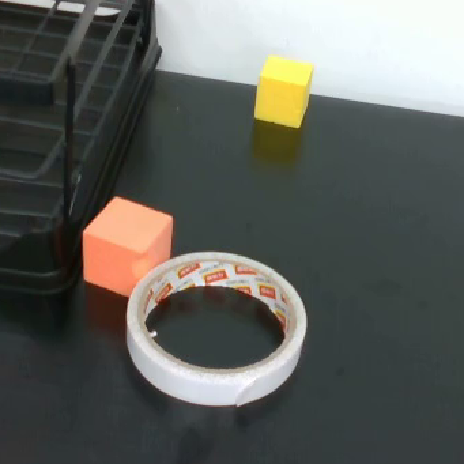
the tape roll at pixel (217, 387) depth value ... 41 centimeters.
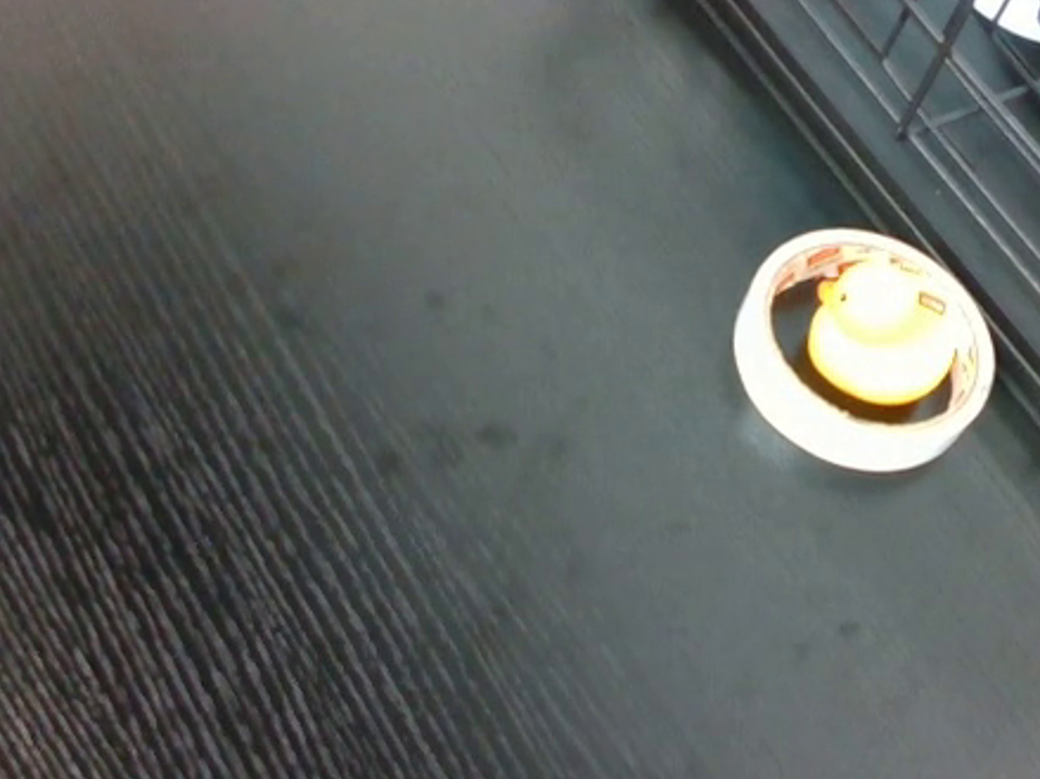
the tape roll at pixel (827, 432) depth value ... 49 centimeters.
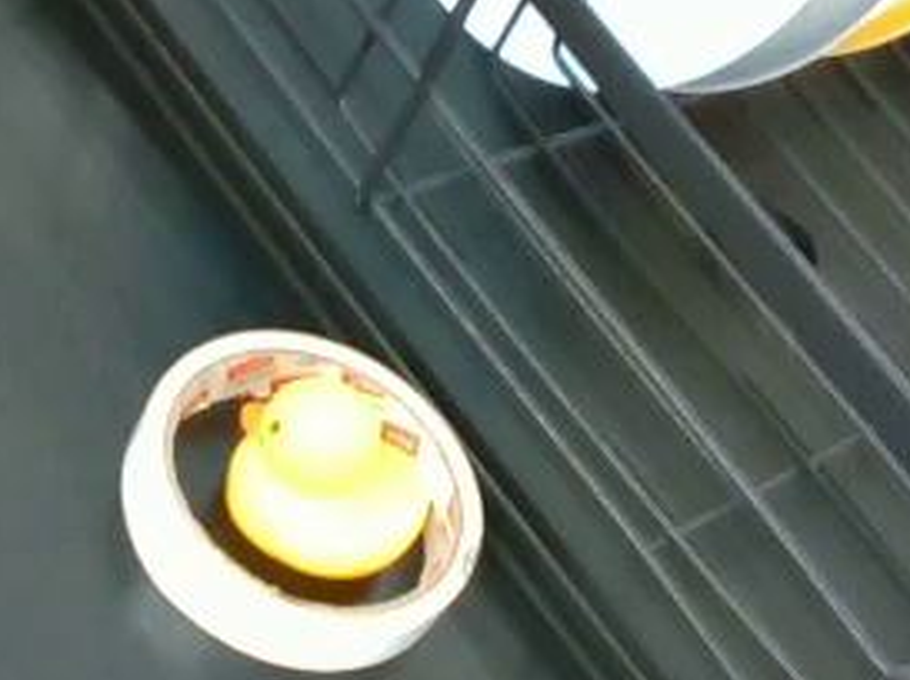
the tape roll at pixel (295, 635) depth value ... 49 centimeters.
